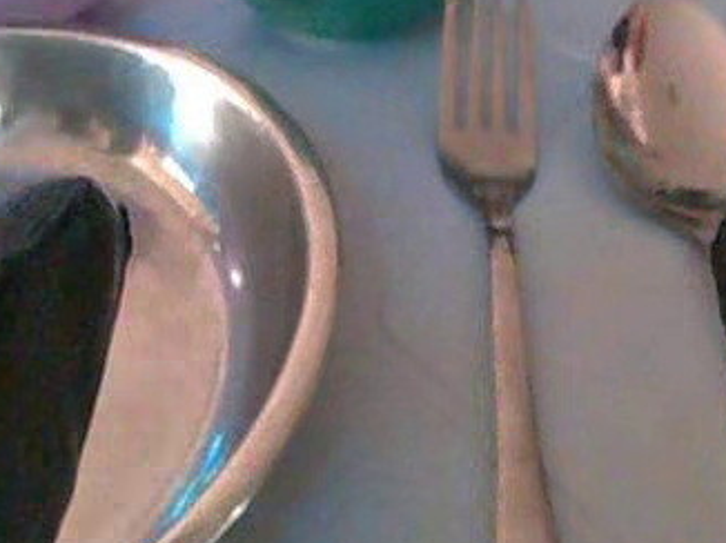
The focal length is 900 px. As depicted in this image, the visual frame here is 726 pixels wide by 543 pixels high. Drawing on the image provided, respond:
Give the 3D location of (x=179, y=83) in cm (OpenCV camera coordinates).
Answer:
(-3.8, -3.9, 18.2)

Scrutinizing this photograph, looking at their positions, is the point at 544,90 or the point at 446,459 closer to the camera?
the point at 446,459

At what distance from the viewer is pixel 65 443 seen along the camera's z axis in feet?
0.264

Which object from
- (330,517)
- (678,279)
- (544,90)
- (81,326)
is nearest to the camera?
(81,326)

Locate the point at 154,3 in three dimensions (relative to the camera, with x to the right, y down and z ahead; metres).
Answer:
(-0.062, -0.080, 0.259)

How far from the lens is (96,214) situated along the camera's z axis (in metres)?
0.091

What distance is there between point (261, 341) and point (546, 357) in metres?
0.051

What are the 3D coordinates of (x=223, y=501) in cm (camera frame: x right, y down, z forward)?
(-1.7, 2.8, 11.5)

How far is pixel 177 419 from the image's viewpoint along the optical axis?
155 millimetres

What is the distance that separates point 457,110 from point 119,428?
0.110 m

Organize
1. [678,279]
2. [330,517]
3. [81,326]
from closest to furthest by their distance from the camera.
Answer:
[81,326] < [330,517] < [678,279]

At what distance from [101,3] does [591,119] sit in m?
0.146

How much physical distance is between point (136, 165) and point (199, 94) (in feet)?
0.077

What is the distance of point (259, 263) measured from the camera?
6.63 inches

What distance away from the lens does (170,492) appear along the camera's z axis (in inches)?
5.72

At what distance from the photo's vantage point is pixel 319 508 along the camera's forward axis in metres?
0.144

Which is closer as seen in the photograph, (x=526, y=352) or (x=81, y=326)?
(x=81, y=326)

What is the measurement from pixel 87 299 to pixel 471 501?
82 mm

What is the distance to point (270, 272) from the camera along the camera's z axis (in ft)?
0.542

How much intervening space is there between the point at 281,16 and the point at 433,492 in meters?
0.143

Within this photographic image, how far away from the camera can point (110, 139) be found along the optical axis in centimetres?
19.3

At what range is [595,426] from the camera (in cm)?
15.6
